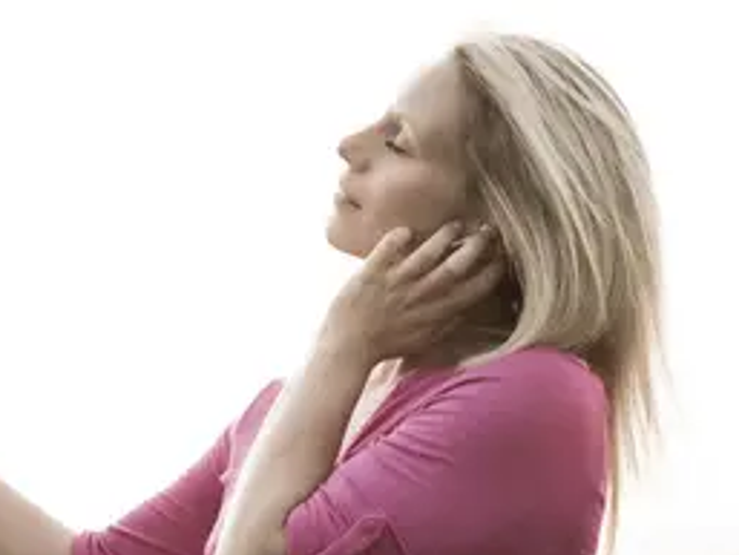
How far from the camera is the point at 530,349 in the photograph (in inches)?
91.8

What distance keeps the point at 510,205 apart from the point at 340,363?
0.97 ft

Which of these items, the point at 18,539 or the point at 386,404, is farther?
the point at 18,539

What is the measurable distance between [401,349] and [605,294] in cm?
25

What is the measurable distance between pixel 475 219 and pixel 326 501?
458mm

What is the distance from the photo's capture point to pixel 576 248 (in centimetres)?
239

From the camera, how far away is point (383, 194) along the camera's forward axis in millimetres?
2458

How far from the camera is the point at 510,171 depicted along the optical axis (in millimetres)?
2443

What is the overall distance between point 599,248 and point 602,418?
0.66 feet

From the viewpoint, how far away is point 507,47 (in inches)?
99.4

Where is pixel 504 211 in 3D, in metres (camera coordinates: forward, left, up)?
(2.40, -0.15, 0.07)

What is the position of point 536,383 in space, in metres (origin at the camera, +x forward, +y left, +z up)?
(2.28, -0.18, -0.11)

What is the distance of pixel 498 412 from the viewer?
87.9 inches

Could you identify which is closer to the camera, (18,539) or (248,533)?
(248,533)

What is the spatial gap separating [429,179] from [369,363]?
10.8 inches

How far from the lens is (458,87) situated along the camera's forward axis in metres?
2.52

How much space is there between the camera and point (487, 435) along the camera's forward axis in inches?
87.2

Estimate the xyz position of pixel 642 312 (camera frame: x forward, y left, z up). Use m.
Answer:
(2.48, -0.32, -0.04)

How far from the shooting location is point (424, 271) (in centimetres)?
236

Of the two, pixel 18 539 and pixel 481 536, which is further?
pixel 18 539

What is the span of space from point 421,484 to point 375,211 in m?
0.41
